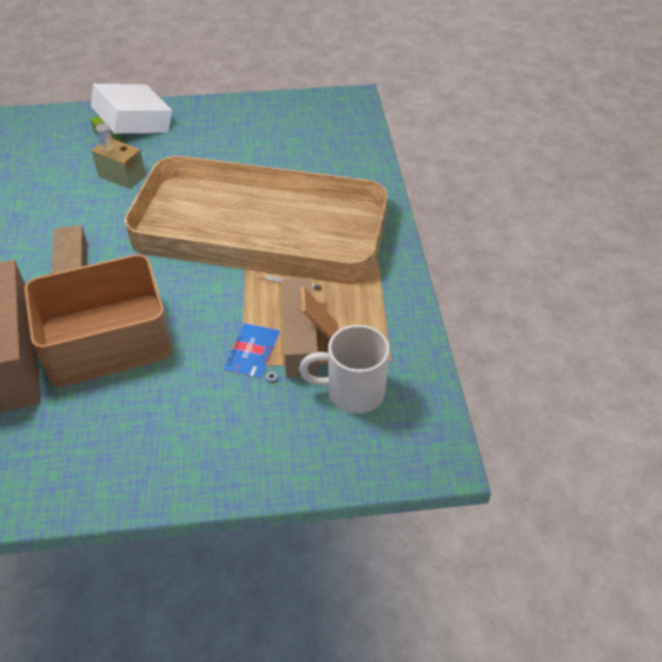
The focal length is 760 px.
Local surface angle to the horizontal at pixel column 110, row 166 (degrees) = 90°
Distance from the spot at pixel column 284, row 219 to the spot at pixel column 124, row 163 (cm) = 28 cm
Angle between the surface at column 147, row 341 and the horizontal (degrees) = 90°
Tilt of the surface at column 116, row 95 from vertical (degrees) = 70°
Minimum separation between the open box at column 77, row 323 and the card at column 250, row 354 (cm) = 8 cm
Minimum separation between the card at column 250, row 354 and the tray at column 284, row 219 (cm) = 10 cm
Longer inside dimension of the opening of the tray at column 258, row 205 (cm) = 38 cm
